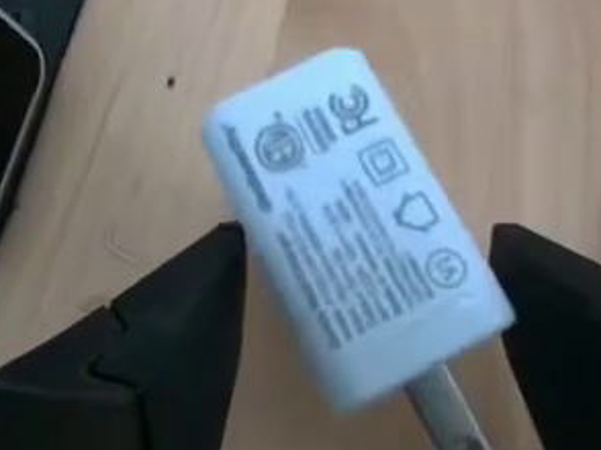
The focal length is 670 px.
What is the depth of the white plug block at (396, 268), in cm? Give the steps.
Actual size ≈ 2.5 cm
Opposite edges: (291, 321), (469, 233)
Apparent size = √((469 − 291)² + (321 − 233)²) = 199 px
Depth = focal length × actual size ÷ apparent size = 670 × 2.5 ÷ 199 = 8.4 cm
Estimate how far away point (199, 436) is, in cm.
7.7
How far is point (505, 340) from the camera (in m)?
0.10
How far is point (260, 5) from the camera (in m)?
0.14
